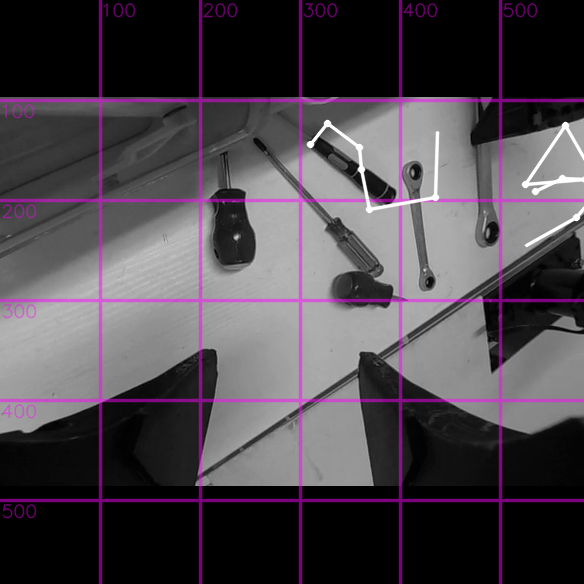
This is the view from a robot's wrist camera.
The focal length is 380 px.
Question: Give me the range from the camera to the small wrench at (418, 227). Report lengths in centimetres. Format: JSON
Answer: {"answer_cm": 41}

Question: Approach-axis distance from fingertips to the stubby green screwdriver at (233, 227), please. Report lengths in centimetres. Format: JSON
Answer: {"answer_cm": 15}

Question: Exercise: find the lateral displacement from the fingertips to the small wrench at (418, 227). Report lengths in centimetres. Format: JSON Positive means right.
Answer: {"right_cm": 13}

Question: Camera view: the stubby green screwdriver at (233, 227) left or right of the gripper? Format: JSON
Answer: {"answer": "left"}

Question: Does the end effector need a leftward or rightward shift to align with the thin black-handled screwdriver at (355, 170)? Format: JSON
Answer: {"answer": "right"}

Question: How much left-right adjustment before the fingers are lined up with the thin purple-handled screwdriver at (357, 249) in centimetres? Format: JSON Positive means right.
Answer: {"right_cm": 6}

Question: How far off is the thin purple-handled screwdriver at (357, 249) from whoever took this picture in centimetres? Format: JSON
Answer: {"answer_cm": 36}

